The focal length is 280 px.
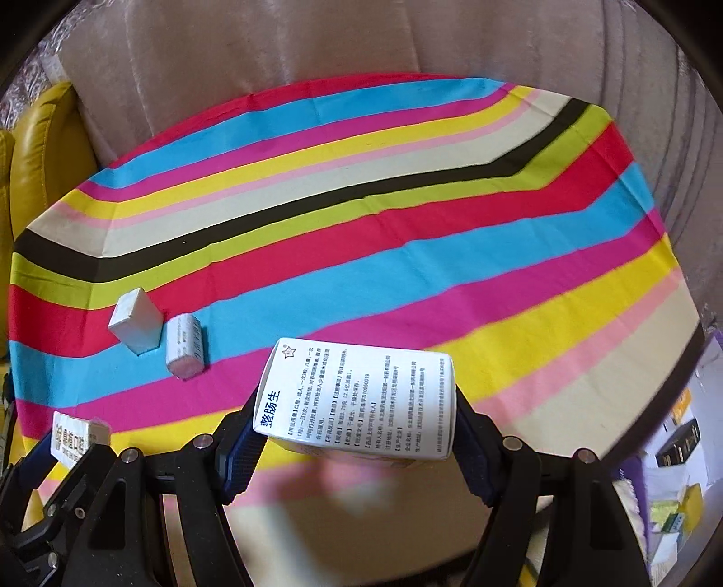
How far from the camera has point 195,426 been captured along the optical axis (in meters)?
0.161

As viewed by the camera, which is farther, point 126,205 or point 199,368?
point 126,205

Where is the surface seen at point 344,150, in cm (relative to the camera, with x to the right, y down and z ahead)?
(-1.9, -25.5, 38.6)

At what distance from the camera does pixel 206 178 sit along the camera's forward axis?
1.189ft

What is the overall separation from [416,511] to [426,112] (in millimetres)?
556

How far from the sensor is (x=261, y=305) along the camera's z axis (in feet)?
0.732

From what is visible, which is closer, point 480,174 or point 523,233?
point 523,233

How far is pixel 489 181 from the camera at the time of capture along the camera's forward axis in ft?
1.070

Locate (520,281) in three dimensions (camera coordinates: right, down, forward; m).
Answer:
(0.140, -0.026, 0.206)

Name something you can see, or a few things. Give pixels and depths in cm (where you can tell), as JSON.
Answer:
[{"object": "striped cloth", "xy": [407, 226], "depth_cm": 26.9}, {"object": "white medicine box", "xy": [357, 398], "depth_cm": 9.0}, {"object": "dental box", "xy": [72, 436]}]

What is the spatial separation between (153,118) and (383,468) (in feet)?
2.002

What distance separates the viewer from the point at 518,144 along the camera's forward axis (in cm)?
32.9

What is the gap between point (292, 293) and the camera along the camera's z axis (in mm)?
227

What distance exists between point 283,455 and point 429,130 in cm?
49.6

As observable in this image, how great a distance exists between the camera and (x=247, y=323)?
21.2 cm

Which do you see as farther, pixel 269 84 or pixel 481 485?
pixel 269 84

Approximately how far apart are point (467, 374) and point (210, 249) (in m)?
0.294

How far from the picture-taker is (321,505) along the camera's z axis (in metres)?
0.126
